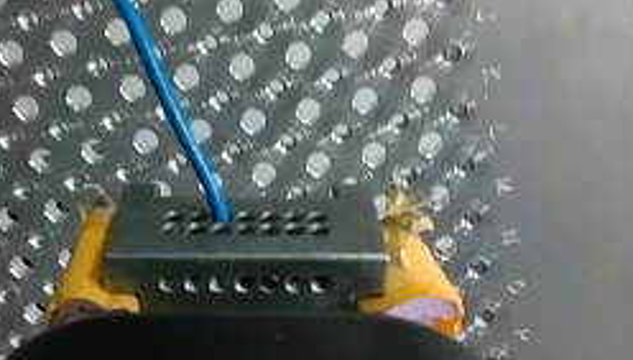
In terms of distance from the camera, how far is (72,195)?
294 millimetres

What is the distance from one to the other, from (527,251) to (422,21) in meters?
0.102

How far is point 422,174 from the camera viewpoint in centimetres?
30.8

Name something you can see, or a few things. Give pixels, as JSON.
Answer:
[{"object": "dark connector", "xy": [238, 251]}]

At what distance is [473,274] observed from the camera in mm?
320

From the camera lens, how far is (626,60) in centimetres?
29.8

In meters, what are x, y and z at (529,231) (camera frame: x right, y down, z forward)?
(0.084, 0.020, 0.315)

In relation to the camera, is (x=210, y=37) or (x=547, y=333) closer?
(x=210, y=37)

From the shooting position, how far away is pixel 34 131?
28.5 centimetres

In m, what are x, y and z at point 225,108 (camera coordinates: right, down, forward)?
(-0.036, -0.028, 0.301)

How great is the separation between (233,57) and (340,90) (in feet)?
0.142

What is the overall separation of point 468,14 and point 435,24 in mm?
12

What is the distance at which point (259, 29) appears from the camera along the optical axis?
293mm

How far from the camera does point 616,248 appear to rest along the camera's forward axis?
0.318m

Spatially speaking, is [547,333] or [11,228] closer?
[11,228]

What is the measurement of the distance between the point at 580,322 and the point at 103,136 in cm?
20.8

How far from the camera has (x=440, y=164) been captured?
0.307m
